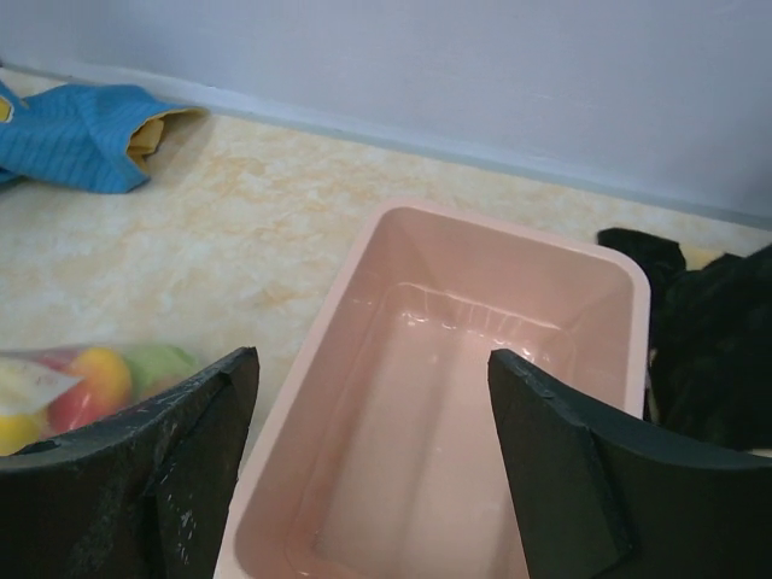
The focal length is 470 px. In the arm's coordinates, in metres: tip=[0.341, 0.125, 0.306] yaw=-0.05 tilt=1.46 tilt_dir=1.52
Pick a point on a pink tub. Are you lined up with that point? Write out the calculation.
Pink tub: pixel (374, 477)
Spot straight below the gripper: (376, 512)
Offset right in the picture ~ -0.002 m
Offset up in the picture ~ 0.028 m
Picture right, in the arm's axes = (cos(yaw), sin(yaw)) = (cos(-0.05), sin(-0.05)) = (0.999, -0.050)
Picture up, in the arm's axes = (-sin(yaw), cos(yaw)) = (0.050, 0.999)
Move = offset right * picture right + offset up * picture up = -0.002 * (0.999, -0.050) + 0.028 * (0.050, 0.999) = (-0.001, 0.028) m
Goal = tip + move = (0.341, 0.125) + (-0.001, 0.028) = (0.340, 0.153) m
Distance to move = sqrt((-0.001)**2 + 0.028**2) = 0.028 m
Lined up (within 0.02 m)? 0.028 >= 0.02, so no
